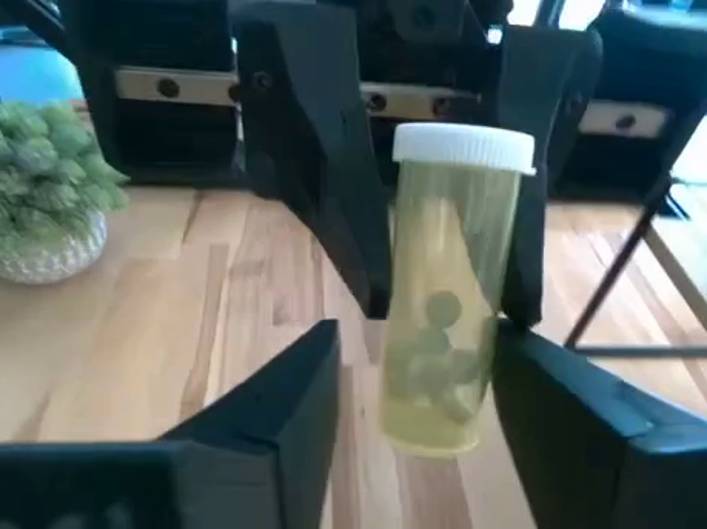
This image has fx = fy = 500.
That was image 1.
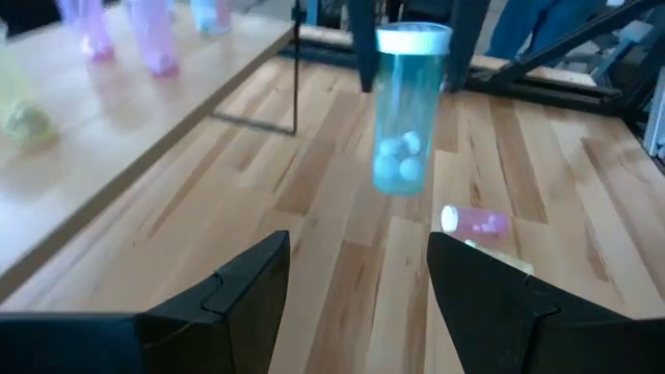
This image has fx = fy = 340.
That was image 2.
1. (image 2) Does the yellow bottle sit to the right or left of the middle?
left
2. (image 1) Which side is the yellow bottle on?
right
